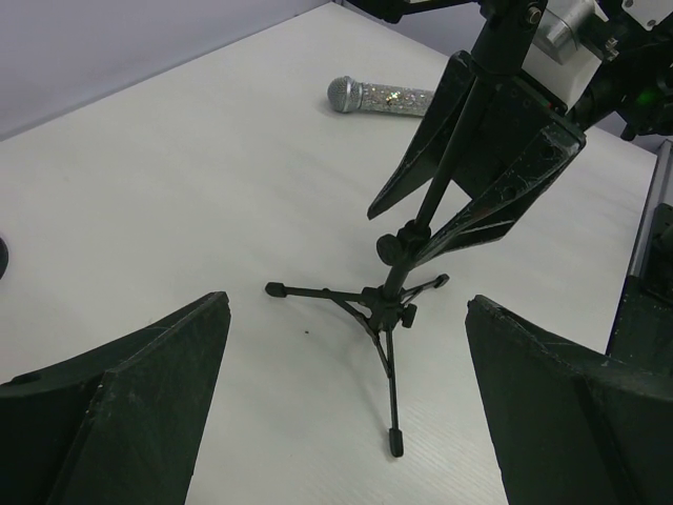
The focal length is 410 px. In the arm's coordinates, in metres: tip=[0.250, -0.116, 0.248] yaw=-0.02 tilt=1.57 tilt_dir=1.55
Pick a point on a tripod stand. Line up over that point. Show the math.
Tripod stand: pixel (395, 304)
Spot straight below the gripper: (312, 461)
Offset right in the picture: about 0.063 m
Offset up in the picture: about 0.110 m
Picture right, in the arm's axes = (cos(yaw), sin(yaw)) = (cos(-0.02), sin(-0.02)) = (1.000, -0.020)
Picture up, in the arm's axes = (-sin(yaw), cos(yaw)) = (0.020, 1.000)
Move = offset right * picture right + offset up * picture up = 0.063 * (1.000, -0.020) + 0.110 * (0.020, 1.000) = (0.065, 0.109) m
Target = tip + move = (0.250, -0.116) + (0.065, 0.109) = (0.315, -0.007) m
Length of the move = sqrt(0.065^2 + 0.109^2) = 0.127 m
Lined up before the move (within 0.02 m)? 0.127 >= 0.02, so no
